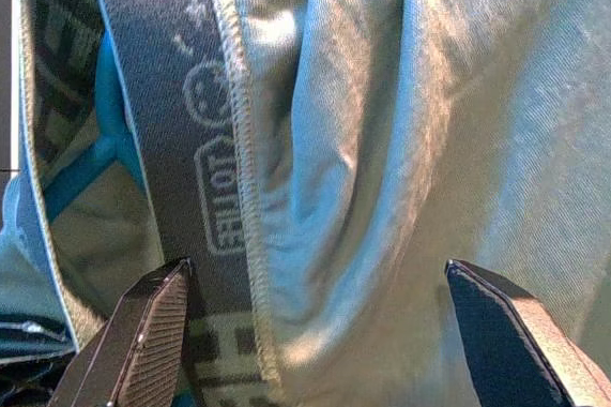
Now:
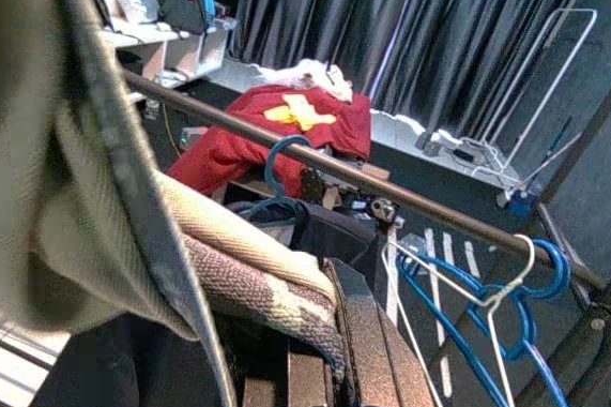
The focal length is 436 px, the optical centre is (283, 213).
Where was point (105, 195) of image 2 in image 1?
moved
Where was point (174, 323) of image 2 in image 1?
on the gripper
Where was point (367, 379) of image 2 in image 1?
moved
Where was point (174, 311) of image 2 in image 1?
on the gripper
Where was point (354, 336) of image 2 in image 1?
moved
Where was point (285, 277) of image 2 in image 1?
moved
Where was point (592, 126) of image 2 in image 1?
out of view
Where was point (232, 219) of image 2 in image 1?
moved
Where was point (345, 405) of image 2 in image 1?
on the gripper
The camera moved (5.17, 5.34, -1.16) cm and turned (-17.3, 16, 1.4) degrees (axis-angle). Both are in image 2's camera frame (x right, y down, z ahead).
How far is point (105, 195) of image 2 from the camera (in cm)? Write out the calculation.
Match in image 1: it moved, so can't triangulate
Depth by eye ~ 7.1 cm
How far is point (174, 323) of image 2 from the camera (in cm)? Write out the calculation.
Match in image 1: it moves with the camera, so can't triangulate
Depth by eye ~ 7.2 cm
